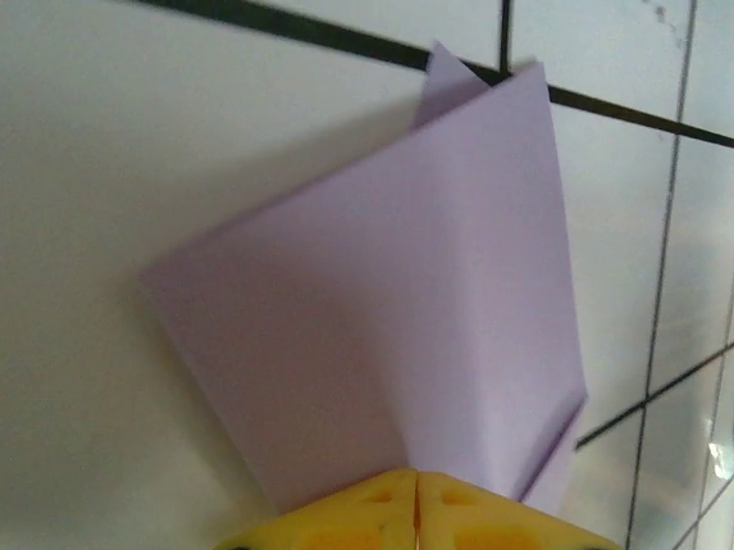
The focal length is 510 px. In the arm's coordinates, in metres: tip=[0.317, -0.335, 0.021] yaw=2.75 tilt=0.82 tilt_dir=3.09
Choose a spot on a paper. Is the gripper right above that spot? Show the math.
Paper: pixel (384, 295)
Going straight down, the gripper lands at: (380, 476)
Gap right in the picture ≈ 0.001 m
Gap up in the picture ≈ 0.036 m
Picture right, in the arm's axes = (cos(yaw), sin(yaw)) = (cos(2.75), sin(2.75)) = (-0.924, 0.382)
Picture up, in the arm's axes = (-sin(yaw), cos(yaw)) = (-0.382, -0.924)
Move = gap right × picture right + gap up × picture up = 0.001 × (-0.924, 0.382) + 0.036 × (-0.382, -0.924) = (-0.015, -0.033) m
Target = tip + move = (0.317, -0.335) + (-0.015, -0.033) = (0.302, -0.368) m
Distance to move = √((-0.015)² + (-0.033)²) = 0.036 m
Lined up (within 0.02 m)? 0.036 ≥ 0.02, so no
